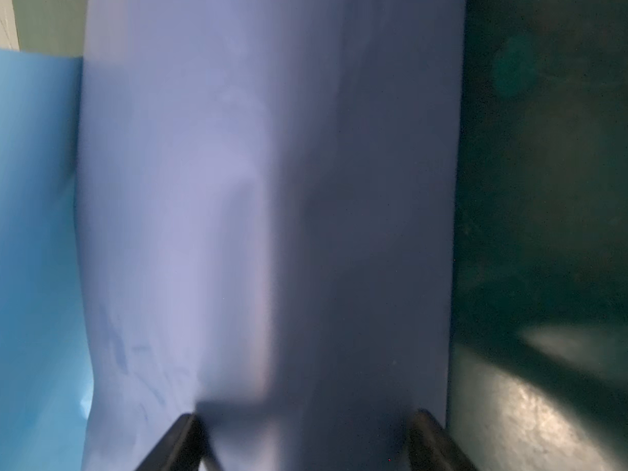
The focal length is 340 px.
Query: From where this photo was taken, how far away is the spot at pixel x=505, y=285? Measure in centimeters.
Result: 10.8 cm
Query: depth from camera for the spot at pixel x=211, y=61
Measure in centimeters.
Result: 6.4 cm
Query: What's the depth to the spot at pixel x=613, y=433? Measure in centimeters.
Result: 9.5 cm
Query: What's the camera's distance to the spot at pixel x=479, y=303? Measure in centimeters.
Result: 11.4 cm
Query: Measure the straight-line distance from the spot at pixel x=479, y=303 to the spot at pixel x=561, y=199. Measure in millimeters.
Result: 37 mm
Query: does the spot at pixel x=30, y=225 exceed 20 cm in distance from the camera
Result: No
